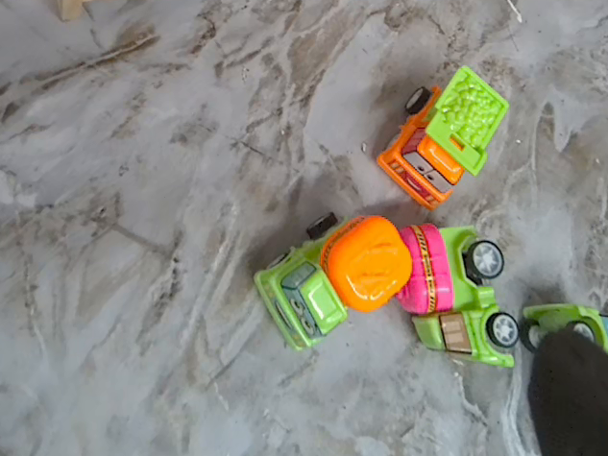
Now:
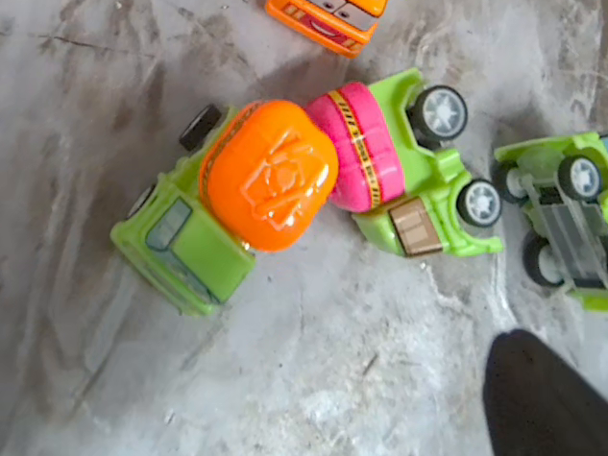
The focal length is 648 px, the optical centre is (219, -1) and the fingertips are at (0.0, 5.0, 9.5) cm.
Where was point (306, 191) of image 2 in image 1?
[389, 278]
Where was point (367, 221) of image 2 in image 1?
[422, 321]
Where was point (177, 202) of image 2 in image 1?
[305, 263]
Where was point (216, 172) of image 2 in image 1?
[335, 249]
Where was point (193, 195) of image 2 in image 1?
[316, 261]
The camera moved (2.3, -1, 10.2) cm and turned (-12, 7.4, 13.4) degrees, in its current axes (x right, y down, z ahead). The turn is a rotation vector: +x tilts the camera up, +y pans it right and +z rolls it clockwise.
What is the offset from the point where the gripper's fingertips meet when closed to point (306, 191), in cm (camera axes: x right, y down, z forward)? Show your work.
Same point in image 1: (389, 278)
Lens distortion: small, but non-square pixels can throw off triangulation
Estimated depth ~ 14.1 cm
Right of the camera ~ 1.9 cm
Down from the camera ~ 3.9 cm
From the fingertips = (right, down, depth) - fingertips = (1.9, 3.9, 14.1) - (0.0, 5.0, 9.5) = (1.9, -1.1, 4.6) cm
Would the fingertips close on that exact spot? no
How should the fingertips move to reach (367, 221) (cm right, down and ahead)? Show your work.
Same point in image 1: (422, 321)
Lens distortion: small, but non-square pixels can throw off triangulation
Estimated depth ~ 16.5 cm
Right of the camera ~ 3.8 cm
Down from the camera ~ 5.3 cm
From the fingertips = (right, down, depth) - fingertips = (3.8, 5.3, 16.5) - (0.0, 5.0, 9.5) = (3.8, 0.3, 7.0) cm
Would the fingertips close on that exact spot? no
